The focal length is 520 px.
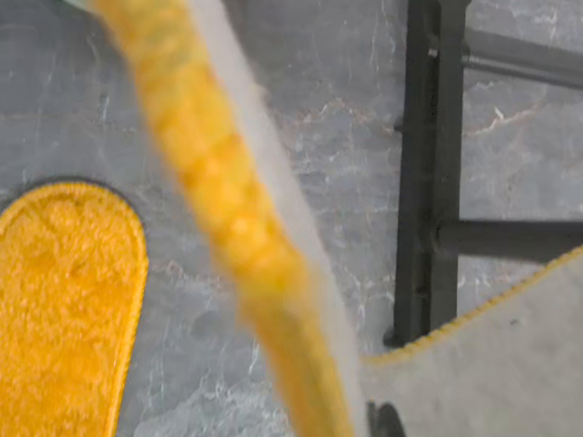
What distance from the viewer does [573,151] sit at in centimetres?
30.3

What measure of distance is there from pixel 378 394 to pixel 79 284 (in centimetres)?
16.2

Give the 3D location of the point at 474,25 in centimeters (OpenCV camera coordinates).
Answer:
(10.9, -10.7, 28.7)

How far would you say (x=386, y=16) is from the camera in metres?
0.273

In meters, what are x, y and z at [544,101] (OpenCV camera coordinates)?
(0.156, -0.066, 0.298)

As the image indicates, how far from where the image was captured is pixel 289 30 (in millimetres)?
260

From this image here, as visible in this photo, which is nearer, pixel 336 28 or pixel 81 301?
pixel 81 301

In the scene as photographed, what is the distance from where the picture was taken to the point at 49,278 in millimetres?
232

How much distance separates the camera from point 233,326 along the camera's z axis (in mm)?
257

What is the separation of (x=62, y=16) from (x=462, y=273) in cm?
23.1

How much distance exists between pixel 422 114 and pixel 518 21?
0.101 m

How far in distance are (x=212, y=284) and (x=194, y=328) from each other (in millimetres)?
19

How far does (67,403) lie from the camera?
0.236 metres

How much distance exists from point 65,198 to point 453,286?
182mm

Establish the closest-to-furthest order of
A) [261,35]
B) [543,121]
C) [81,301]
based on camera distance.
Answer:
[81,301] < [261,35] < [543,121]

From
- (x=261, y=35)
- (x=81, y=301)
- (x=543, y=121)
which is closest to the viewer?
(x=81, y=301)

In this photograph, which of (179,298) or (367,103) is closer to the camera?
(179,298)

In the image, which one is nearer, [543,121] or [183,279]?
[183,279]

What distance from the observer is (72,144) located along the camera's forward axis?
239 millimetres

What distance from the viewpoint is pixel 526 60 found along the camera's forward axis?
0.961 ft

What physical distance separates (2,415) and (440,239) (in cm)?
19.1

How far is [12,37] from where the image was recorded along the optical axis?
23.2cm

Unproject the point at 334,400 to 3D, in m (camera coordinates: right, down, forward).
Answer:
(0.006, 0.021, 0.069)
